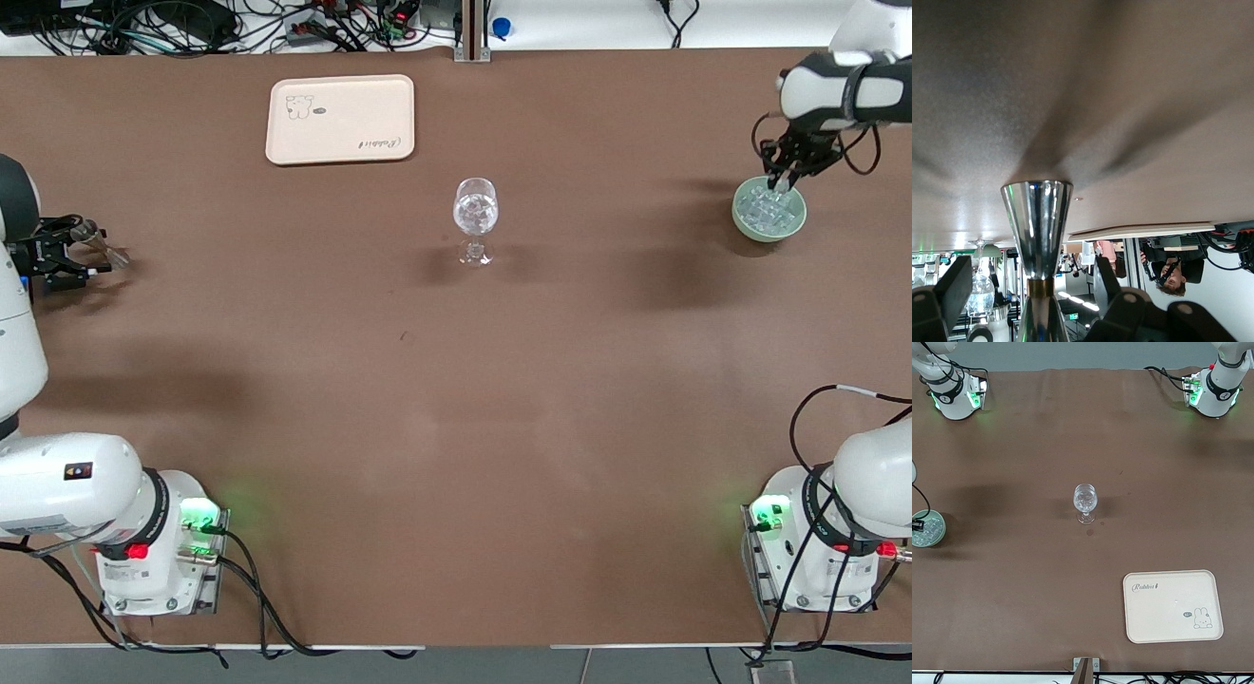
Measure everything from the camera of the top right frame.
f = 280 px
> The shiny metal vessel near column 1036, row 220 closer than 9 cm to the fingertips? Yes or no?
Yes.
